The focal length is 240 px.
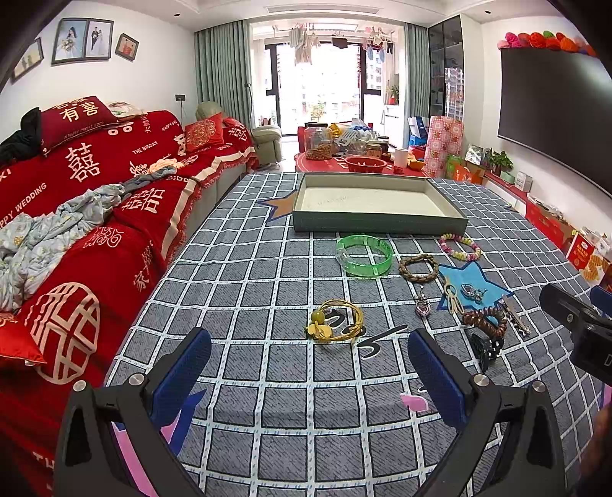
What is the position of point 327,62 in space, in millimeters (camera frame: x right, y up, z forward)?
(369, 3837, 3328)

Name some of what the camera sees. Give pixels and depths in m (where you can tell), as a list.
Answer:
- checked worktop (267, 412): 0.151 m
- gold bangle (339, 320)
- red sofa (121, 255): 0.615 m

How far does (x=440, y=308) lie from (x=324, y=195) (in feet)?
1.086

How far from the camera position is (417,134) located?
2.672 metres

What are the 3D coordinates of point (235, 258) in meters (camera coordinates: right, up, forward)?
(-0.102, 0.004, 0.318)

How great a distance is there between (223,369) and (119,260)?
0.706 meters

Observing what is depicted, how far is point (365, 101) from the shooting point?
3938 millimetres

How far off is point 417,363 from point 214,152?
75.04 inches

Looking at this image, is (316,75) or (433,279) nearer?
(433,279)

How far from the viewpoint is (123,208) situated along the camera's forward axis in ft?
2.612

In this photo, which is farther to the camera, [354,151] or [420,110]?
[420,110]

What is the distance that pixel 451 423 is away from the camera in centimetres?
5.5

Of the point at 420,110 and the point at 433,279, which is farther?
the point at 420,110

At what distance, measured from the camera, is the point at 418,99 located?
2.615 meters

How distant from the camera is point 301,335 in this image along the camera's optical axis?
0.696 ft

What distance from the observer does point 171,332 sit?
0.703 ft

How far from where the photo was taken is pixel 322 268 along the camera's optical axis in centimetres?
29.0

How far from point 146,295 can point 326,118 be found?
467.7 cm
